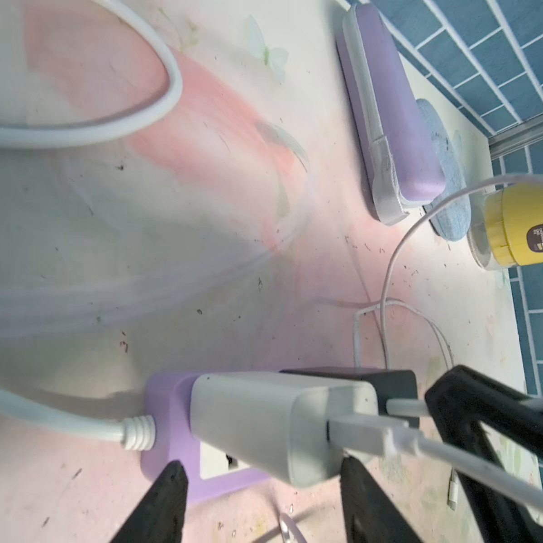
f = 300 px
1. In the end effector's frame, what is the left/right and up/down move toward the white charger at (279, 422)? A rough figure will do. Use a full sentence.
Pointing the fingers straight at the white charger at (279, 422) calls for a shift of 5 millimetres to the right and 14 millimetres up.
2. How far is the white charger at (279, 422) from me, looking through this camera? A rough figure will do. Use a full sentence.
As far as I can tell, the white charger at (279, 422) is 90 millimetres from the camera.
